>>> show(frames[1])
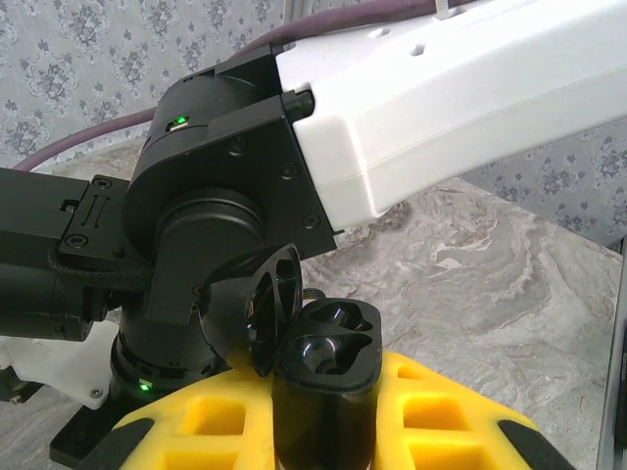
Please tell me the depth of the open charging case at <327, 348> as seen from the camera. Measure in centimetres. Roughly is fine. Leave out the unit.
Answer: 8
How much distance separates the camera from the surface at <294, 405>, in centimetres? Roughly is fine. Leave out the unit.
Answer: 7
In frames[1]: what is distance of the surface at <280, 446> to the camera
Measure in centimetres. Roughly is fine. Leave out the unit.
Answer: 7
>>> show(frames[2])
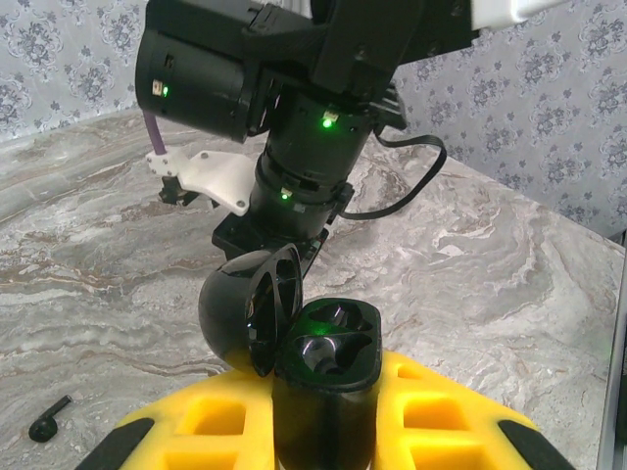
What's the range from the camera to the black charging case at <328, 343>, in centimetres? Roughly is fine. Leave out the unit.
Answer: 8
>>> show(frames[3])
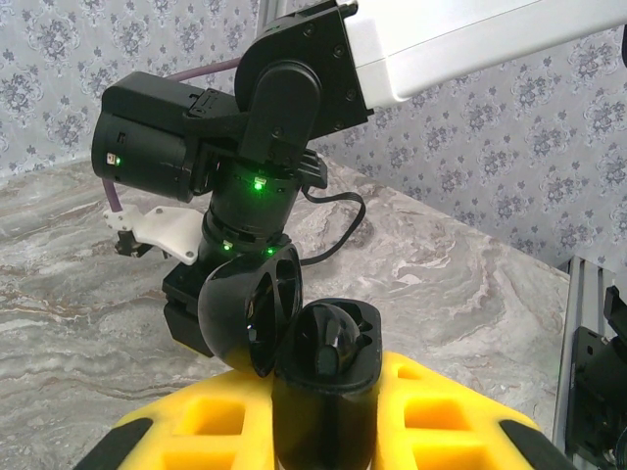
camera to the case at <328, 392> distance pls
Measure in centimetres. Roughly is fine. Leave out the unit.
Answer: 6
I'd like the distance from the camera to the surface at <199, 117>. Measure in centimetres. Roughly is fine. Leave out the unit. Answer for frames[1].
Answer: 13
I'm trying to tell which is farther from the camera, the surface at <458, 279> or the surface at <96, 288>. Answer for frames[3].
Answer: surface at <458, 279>
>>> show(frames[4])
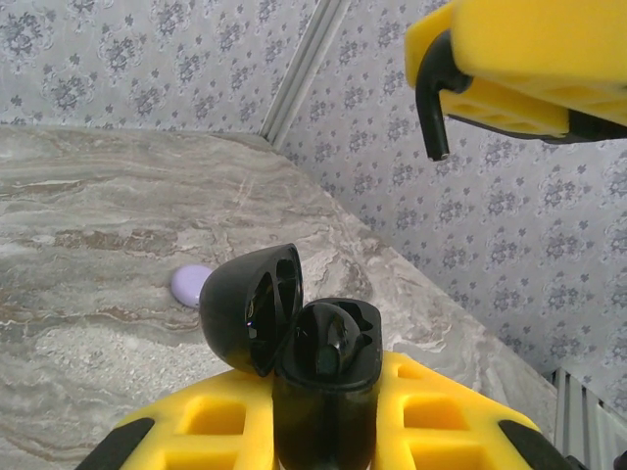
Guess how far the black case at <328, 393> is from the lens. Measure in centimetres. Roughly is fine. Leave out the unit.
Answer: 6
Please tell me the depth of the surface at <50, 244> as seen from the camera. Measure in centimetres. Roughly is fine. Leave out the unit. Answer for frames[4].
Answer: 35
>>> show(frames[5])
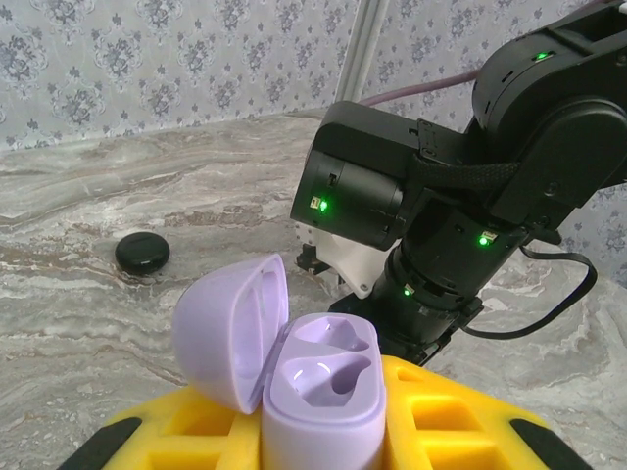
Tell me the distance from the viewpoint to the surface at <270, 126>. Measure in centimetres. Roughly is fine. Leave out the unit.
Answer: 69
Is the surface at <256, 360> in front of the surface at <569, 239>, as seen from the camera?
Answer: Yes
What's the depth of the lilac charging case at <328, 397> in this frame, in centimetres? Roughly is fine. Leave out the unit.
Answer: 7
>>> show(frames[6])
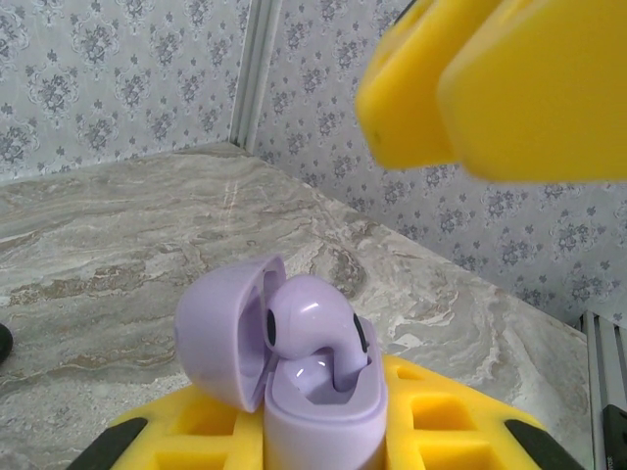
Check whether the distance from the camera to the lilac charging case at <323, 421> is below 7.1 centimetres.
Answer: Yes
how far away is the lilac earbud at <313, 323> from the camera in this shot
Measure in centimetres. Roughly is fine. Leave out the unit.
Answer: 7
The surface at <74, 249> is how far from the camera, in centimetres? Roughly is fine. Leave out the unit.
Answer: 42
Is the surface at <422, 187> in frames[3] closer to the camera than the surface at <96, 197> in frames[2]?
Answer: No
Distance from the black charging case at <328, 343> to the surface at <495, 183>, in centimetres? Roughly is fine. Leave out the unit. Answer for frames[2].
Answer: 64
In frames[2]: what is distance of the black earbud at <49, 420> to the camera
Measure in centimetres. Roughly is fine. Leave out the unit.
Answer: 27
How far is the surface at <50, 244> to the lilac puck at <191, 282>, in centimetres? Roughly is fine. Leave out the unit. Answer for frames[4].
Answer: 13
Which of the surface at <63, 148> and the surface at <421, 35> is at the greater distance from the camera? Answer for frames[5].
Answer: surface at <421, 35>
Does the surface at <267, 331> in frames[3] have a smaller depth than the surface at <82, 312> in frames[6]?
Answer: Yes
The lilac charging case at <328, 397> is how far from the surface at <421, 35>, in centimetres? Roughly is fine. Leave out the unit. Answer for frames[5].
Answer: 81
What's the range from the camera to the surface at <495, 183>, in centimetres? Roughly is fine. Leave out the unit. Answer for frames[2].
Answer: 64
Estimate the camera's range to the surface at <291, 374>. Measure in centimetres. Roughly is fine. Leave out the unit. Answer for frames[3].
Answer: 7
